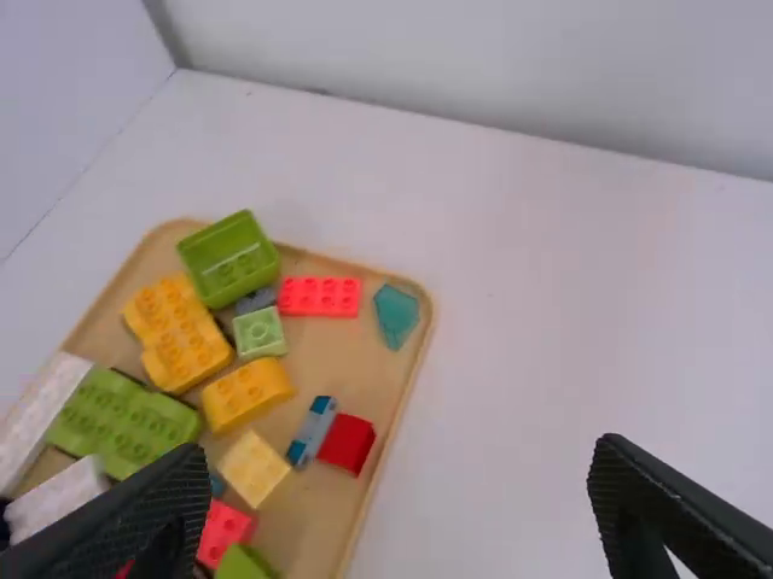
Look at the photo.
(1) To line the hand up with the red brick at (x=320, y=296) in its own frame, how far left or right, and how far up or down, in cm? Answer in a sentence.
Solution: It's 6.1 centimetres to the left and 9.3 centimetres down in the gripper's frame.
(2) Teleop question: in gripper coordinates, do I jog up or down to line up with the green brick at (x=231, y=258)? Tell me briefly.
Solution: You'd move down.
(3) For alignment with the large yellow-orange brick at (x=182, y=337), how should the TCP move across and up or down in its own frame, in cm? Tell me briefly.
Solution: Go 15.9 centimetres to the left and 11.0 centimetres down.
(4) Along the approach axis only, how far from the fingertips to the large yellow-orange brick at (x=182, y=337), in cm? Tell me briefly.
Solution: 22.9 centimetres along the approach axis.
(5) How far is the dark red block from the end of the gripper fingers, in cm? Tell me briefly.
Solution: That's about 21.4 centimetres.
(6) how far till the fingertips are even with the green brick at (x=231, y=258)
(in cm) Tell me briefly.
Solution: That'd be 28.9 centimetres.
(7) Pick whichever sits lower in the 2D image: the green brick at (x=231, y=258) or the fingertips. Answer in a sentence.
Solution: In the 2D image, the fingertips appear lower than the green brick at (x=231, y=258).
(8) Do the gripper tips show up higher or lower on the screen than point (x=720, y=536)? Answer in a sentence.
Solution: In the frame, the gripper tips appear higher than point (x=720, y=536).
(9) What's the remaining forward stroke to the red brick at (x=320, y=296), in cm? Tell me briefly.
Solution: The red brick at (x=320, y=296) is 26.4 centimetres ahead.
